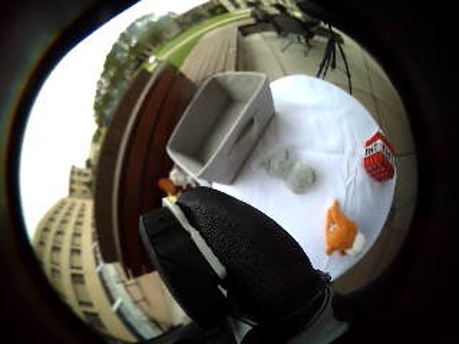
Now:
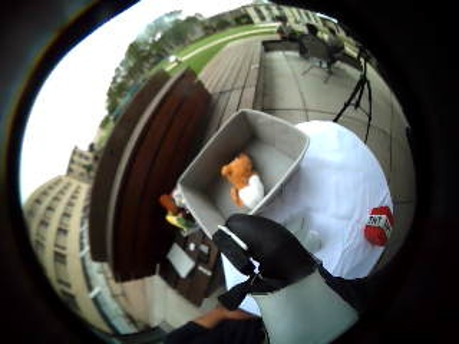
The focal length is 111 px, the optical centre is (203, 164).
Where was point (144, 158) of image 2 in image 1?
[138, 148]
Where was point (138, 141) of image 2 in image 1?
[131, 133]
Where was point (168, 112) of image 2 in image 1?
[155, 104]
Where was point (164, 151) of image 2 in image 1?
[156, 139]
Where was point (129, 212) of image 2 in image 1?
[132, 202]
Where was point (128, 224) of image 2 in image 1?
[132, 214]
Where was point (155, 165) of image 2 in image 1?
[150, 154]
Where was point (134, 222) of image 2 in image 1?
[138, 212]
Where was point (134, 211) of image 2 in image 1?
[136, 200]
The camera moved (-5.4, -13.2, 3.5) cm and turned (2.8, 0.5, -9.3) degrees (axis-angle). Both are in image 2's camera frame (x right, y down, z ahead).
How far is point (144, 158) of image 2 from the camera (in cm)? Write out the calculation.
Match in image 1: (138, 148)
Lens distortion: too large to triangulate
Estimated depth ~ 81.8 cm
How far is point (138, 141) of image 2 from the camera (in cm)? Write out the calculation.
Match in image 1: (131, 133)
Lens distortion: too large to triangulate
Estimated depth ~ 77.9 cm
